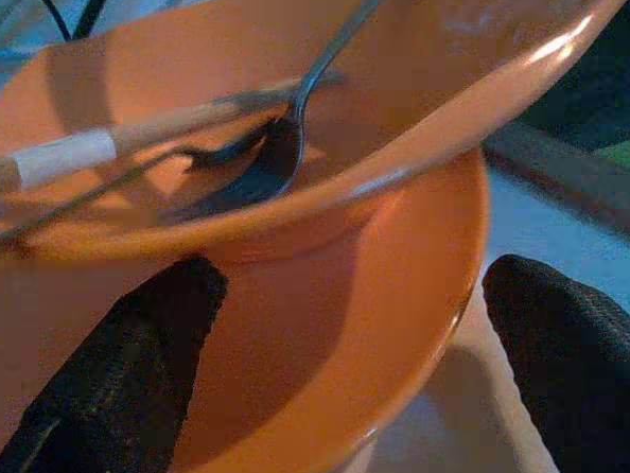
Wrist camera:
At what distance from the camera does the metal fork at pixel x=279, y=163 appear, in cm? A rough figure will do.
15 centimeters.

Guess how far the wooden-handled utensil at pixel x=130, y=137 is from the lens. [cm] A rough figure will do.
11 centimeters.

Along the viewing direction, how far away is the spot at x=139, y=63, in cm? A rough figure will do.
18 centimeters.

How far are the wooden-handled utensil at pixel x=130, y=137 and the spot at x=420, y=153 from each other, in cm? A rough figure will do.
8 centimeters.

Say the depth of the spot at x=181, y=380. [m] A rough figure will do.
0.08 meters.

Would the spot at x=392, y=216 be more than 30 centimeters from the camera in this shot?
No.

